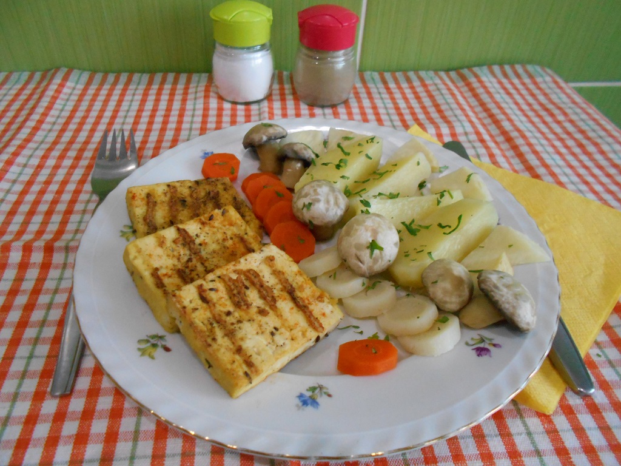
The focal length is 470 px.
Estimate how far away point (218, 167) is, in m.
0.295
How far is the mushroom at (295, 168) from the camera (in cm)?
29.8
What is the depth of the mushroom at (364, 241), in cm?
23.8
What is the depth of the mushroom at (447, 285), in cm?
22.3
